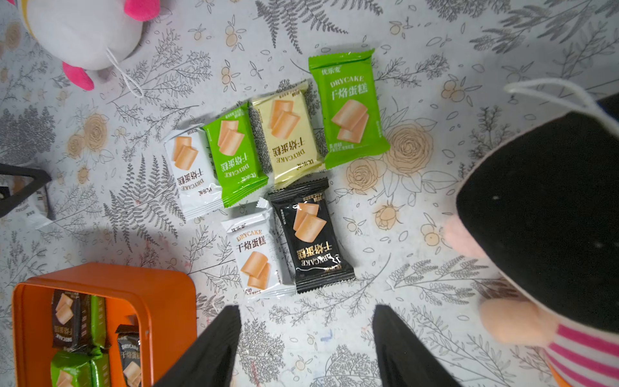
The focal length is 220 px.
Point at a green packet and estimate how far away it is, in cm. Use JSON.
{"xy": [342, 74], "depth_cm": 17.4}
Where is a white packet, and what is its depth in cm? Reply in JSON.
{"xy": [263, 269], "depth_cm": 19.9}
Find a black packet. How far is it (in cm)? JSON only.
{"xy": [321, 268], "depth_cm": 18.4}
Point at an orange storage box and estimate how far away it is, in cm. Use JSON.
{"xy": [149, 293], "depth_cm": 19.7}
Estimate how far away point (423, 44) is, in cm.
17.4
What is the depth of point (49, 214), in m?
0.301
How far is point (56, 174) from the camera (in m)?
0.295
